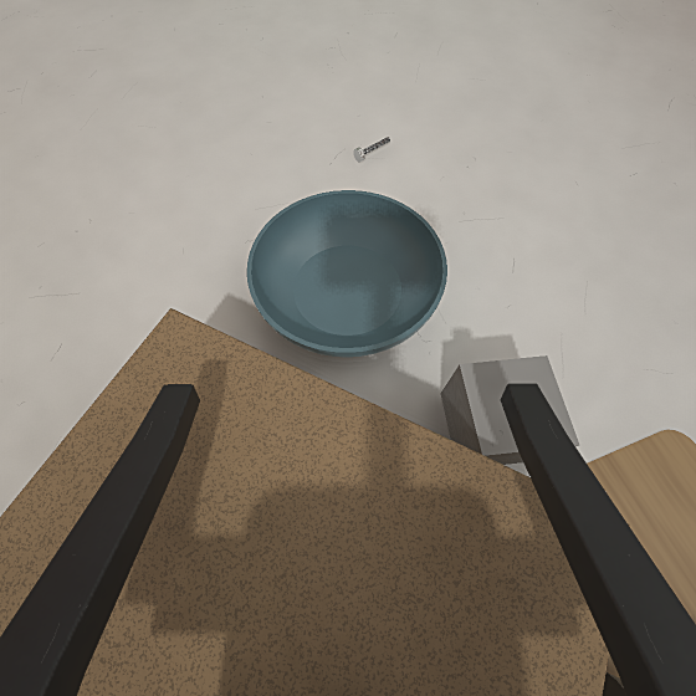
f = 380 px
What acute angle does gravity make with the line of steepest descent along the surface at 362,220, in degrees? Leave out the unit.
45
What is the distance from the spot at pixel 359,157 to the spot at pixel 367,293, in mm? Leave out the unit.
121
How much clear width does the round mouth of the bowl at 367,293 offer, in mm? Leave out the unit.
108
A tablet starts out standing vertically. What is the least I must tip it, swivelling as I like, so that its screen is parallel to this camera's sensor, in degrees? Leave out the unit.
64
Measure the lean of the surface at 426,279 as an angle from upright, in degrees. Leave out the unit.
43
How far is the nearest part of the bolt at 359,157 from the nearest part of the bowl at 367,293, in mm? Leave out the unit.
62
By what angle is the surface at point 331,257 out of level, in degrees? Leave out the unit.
0
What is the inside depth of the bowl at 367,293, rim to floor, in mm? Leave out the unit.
25
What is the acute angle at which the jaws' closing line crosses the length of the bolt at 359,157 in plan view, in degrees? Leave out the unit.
37
